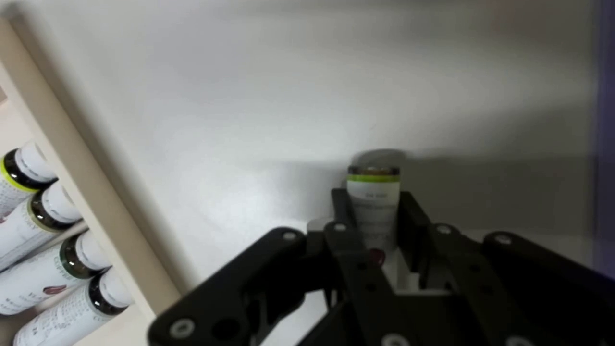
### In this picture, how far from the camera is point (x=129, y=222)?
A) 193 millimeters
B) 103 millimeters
A

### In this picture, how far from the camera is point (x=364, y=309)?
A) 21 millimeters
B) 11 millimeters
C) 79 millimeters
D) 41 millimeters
C

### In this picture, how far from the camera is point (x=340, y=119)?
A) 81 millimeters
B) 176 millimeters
B

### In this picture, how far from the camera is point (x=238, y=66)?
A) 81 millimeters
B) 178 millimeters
B

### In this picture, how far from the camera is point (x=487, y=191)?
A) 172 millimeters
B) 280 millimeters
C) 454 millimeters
A

